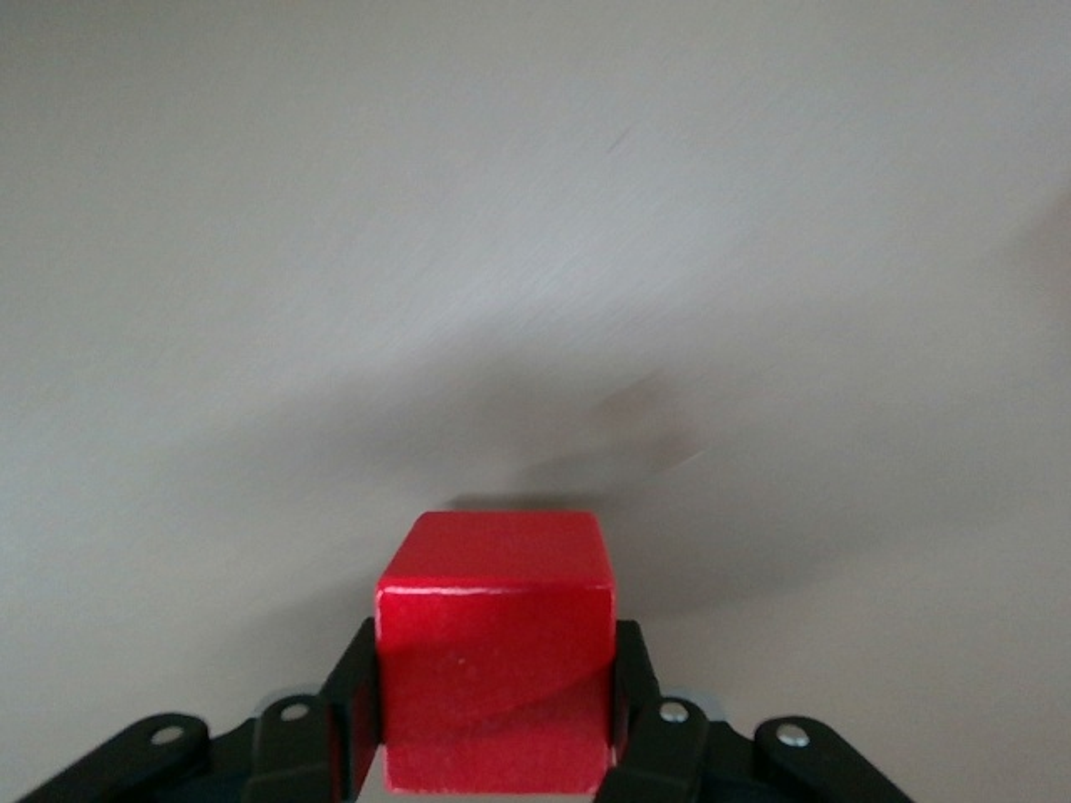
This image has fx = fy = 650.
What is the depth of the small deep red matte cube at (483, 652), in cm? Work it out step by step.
Physical span ≈ 4.9 cm
Opposite edges: (379, 652), (613, 652)
Apparent span = 613 - 379 = 234 px
Depth = focal length * physical span / apparent span = 650 * 4.9 / 234 = 13.6 cm
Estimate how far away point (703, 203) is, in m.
0.196
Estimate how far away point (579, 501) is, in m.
0.204
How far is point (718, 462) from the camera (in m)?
0.203
